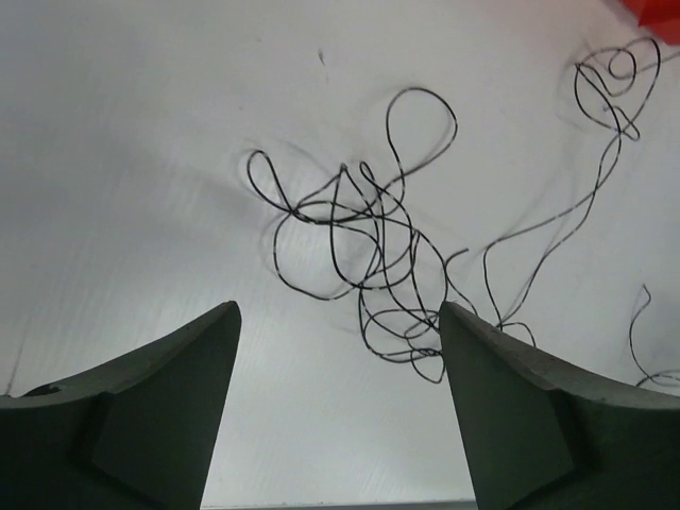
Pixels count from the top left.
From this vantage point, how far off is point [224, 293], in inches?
About 9.1 inches.

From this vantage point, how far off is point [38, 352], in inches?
About 7.9 inches.

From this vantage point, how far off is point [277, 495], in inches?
About 11.3 inches.

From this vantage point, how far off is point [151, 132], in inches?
About 7.6 inches.

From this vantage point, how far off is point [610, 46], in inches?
About 11.7 inches.

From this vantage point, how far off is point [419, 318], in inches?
About 11.6 inches.

